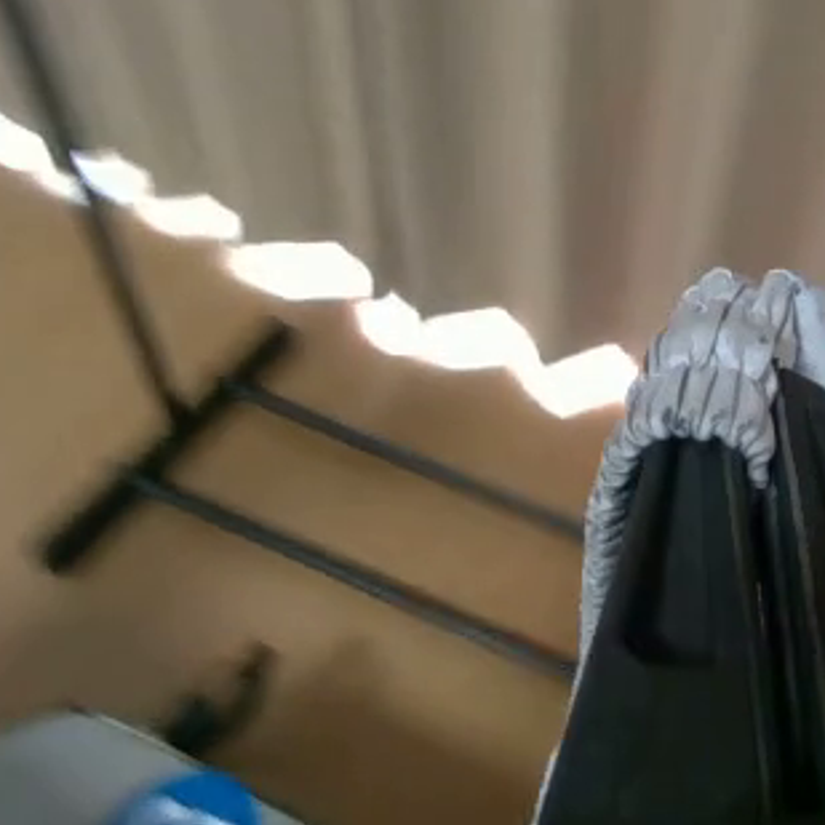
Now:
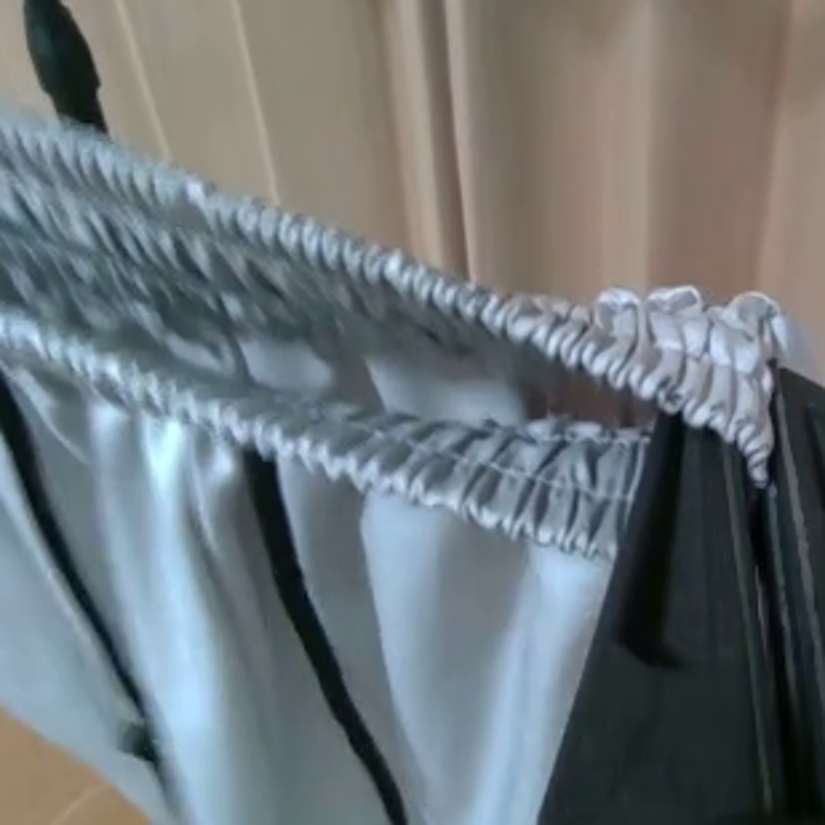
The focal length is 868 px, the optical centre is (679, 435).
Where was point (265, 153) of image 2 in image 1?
out of view
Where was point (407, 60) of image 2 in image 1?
out of view
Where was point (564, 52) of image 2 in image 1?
out of view
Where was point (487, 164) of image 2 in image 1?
out of view
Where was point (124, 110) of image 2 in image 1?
out of view
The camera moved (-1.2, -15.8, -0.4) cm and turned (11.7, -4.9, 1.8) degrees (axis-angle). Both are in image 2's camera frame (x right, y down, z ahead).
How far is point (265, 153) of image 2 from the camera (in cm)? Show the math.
Match in image 1: out of view, so can't triangulate
Depth by eye ≈ 78.5 cm
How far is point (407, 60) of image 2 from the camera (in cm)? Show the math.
Match in image 1: out of view, so can't triangulate
Depth by eye ≈ 71.5 cm
